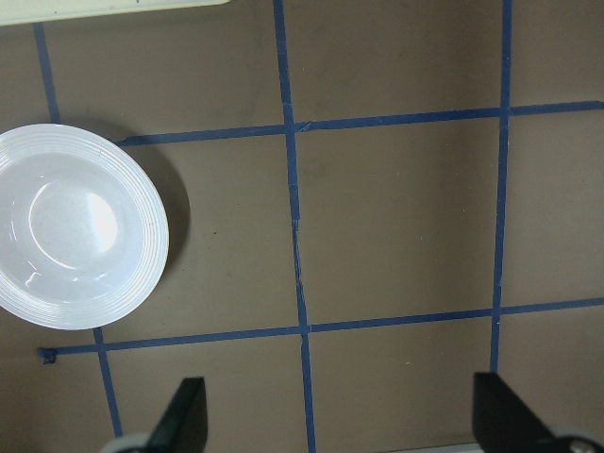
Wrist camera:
Depth reading at the surface at 123,154? Report lengths in cm. Just the number.
Answer:
44.1
Camera distance of the surface at 142,381? Report lengths in cm. Just the number.
Answer:
54.0
Give me the depth of the surface at 567,125. Report lengths in cm. Just the number.
Answer:
48.8
how much farther is the surface at 357,412 compared to the surface at 495,137
Report lengths in cm. Just the number.
Answer:
7.6
Range to the surface at 25,345? Report lengths in cm. Just the number.
Answer:
52.2
Estimate, in the real 3D scene, the distance from the surface at 248,125 to the surface at 123,154. Report lengths in cm. Just the number.
Answer:
13.1
Can you tell how far the surface at 248,125 is from the camera? Report lengths in cm. Just the number.
Answer:
47.3
How far apart, point to point, are the surface at 495,137 and the surface at 142,381? Report lengths in cm. Just the number.
Answer:
50.6
